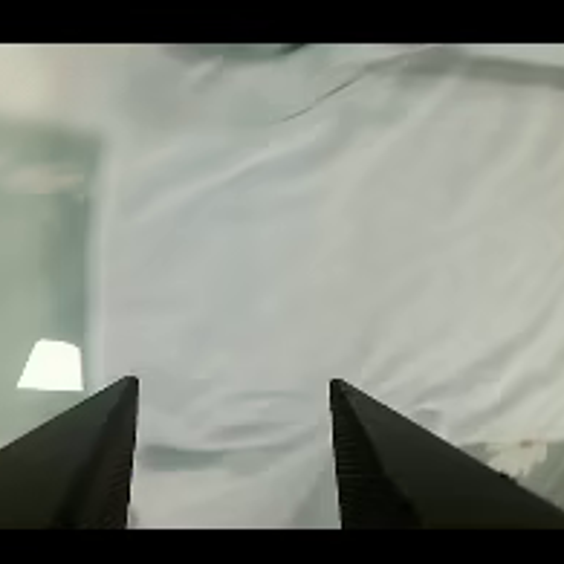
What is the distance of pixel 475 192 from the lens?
0.35m

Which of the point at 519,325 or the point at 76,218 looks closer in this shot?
the point at 76,218

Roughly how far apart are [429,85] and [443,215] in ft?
0.24

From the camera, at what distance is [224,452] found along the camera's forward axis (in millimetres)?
336

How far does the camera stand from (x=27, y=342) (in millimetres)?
241

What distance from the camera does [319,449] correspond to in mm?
383

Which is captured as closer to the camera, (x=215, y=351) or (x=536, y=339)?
(x=215, y=351)

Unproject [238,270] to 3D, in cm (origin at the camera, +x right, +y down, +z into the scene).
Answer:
(-1.8, -0.5, 28.2)

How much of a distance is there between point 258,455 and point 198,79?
0.653 feet

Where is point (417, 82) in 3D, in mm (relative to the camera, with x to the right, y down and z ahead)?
(55, -81, 287)

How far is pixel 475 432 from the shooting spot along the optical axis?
19.07 inches

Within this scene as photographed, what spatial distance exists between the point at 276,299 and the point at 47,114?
0.13 meters

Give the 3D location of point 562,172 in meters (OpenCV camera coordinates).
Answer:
(0.149, -0.059, 0.379)

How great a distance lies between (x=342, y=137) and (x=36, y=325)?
0.14 metres

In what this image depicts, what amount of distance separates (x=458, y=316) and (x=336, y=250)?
11.8 cm

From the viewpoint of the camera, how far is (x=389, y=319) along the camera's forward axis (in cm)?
35.9

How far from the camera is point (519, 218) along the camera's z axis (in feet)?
1.24

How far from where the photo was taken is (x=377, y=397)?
390mm

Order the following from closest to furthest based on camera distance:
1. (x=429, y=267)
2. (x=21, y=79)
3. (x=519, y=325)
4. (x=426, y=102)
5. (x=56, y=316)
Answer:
(x=21, y=79), (x=56, y=316), (x=426, y=102), (x=429, y=267), (x=519, y=325)

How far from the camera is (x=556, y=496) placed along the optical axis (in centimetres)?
64.8

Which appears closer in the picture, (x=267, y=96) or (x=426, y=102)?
(x=267, y=96)

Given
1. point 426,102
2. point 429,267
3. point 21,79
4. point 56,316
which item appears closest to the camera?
point 21,79

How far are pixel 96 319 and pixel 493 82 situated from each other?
199 millimetres
